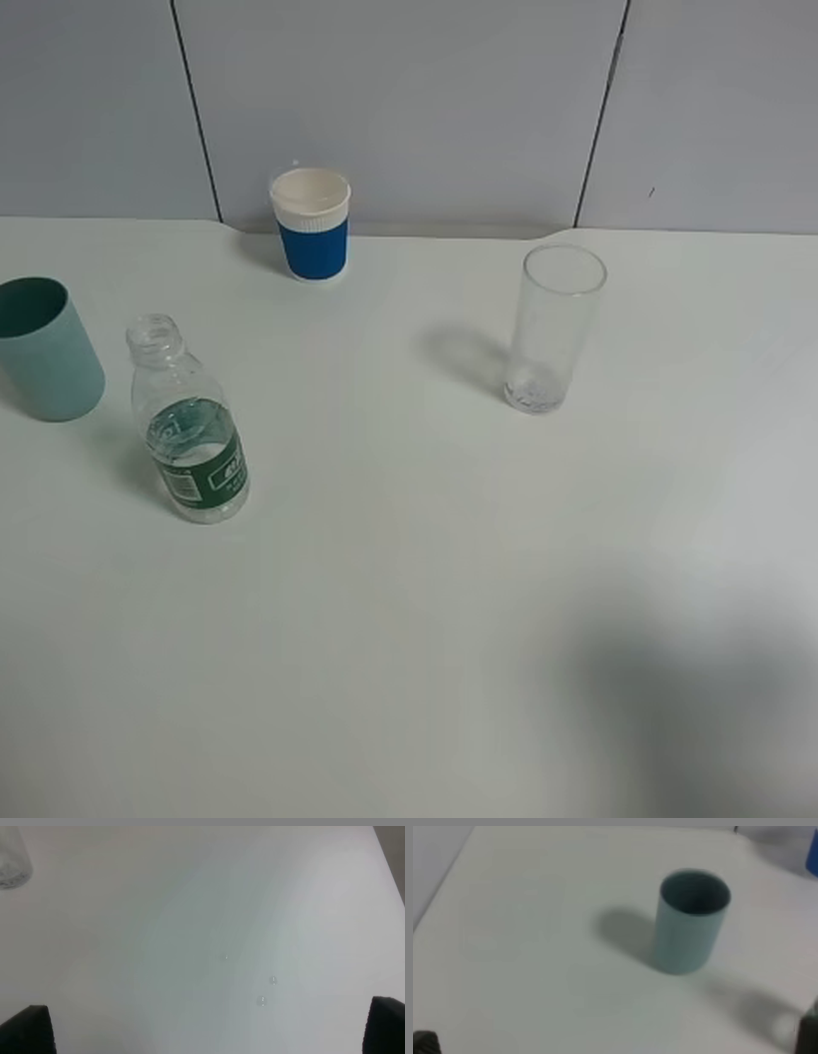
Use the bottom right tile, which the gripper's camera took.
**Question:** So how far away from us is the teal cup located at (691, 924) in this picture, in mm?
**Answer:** 433 mm

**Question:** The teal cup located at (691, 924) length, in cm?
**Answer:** 11.3 cm

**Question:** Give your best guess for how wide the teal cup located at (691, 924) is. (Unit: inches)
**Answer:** 2.5 in

